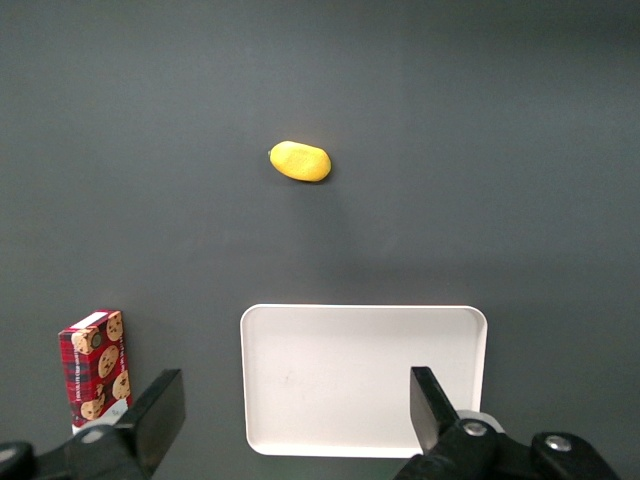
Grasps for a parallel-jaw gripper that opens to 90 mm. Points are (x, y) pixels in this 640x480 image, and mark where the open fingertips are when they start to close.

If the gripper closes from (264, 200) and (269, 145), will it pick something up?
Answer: No

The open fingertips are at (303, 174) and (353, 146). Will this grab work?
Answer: No

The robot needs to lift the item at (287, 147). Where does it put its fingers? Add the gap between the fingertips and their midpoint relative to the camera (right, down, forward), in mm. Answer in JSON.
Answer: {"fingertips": [[295, 186], [306, 138]], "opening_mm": 68, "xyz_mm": [-31, -118, 551]}

